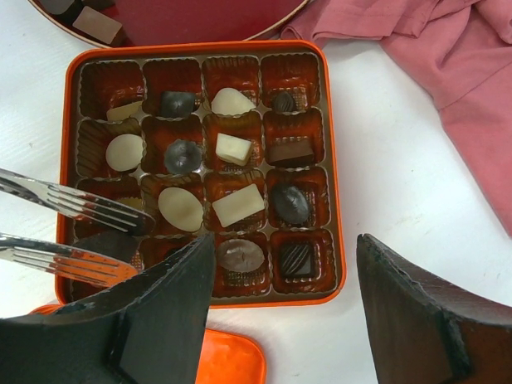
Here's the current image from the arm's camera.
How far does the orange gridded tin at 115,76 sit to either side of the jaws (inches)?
Left: 5.1 in.
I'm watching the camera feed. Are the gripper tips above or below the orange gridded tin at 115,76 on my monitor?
Below.
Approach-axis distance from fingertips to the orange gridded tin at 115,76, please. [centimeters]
16.1 cm.
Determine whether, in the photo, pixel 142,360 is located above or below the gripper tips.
Below.
